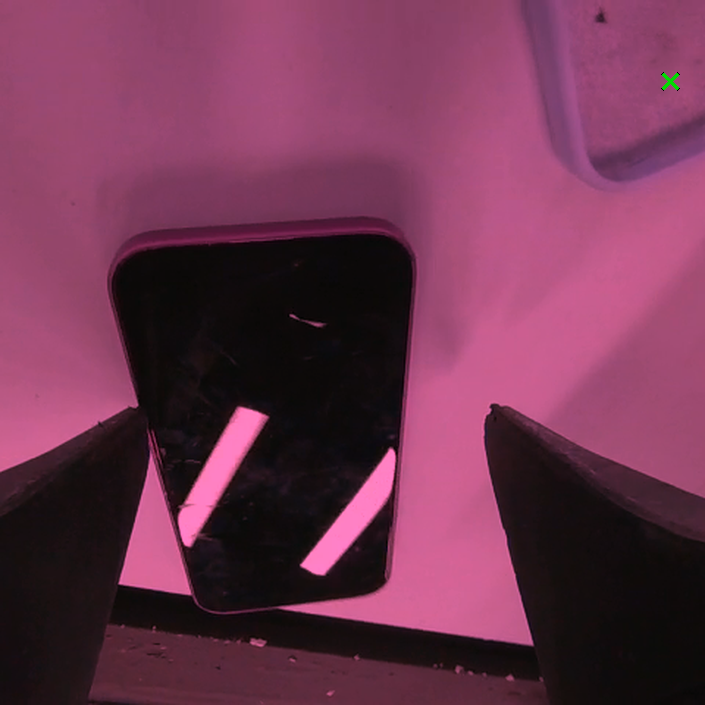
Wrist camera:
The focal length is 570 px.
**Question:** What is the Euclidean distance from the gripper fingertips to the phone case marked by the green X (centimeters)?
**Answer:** 11.4 cm.

